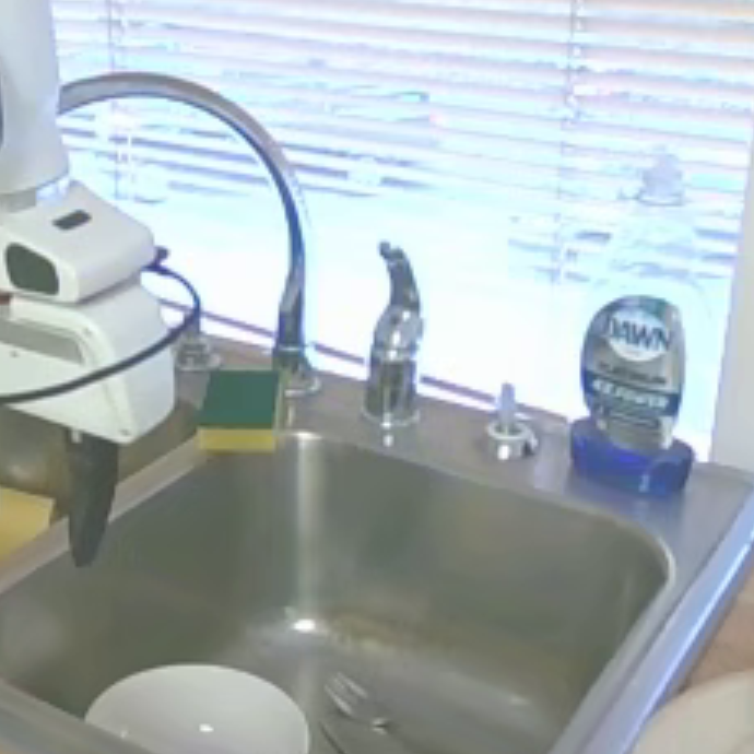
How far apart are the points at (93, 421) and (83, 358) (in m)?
0.034
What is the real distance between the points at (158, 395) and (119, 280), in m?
0.065
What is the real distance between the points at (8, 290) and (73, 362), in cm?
4.9
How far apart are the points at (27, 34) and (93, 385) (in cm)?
17.1
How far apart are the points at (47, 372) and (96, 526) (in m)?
0.104
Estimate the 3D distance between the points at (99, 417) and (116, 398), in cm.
2.2
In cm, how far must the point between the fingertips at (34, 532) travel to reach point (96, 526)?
5.6
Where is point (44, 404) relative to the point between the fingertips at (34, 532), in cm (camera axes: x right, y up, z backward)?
1.9, 7.5, 8.3
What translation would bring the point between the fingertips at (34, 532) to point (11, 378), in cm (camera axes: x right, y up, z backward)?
0.0, 8.9, 7.5
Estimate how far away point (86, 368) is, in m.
0.644
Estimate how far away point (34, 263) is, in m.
0.613
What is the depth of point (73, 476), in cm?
69.7
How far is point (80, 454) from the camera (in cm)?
68.5
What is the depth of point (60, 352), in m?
0.655
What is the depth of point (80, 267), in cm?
61.1
